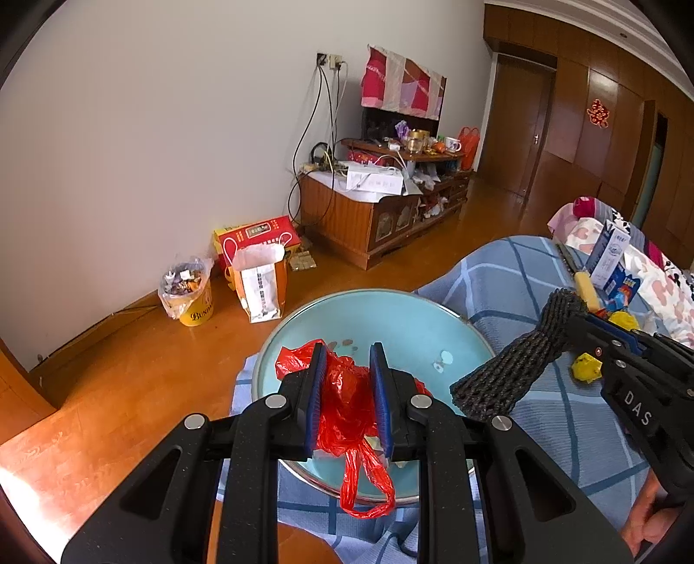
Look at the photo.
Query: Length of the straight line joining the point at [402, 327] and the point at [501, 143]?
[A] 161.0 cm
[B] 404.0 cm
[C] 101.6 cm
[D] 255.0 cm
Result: [B]
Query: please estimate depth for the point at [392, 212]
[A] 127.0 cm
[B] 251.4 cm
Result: [A]
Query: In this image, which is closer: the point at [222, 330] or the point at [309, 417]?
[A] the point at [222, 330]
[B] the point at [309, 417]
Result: [B]
